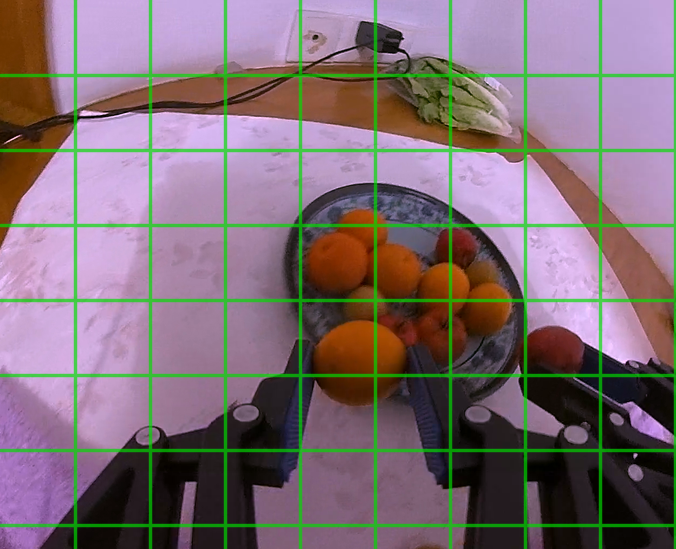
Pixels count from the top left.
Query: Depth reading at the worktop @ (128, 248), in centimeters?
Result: 18.7 cm
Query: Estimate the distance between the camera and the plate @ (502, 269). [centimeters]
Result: 23.9 cm
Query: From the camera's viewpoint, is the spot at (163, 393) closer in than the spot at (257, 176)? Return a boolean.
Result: true
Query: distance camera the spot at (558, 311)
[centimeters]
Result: 25.4 cm
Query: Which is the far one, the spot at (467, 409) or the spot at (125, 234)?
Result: the spot at (125, 234)
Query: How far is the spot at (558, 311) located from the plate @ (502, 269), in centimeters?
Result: 8.2 cm
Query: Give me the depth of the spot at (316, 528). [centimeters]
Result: 12.5 cm
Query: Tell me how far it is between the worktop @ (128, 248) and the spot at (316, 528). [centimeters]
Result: 19.6 cm
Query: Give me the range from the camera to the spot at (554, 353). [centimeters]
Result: 11.8 cm
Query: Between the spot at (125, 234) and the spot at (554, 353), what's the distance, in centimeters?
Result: 25.6 cm
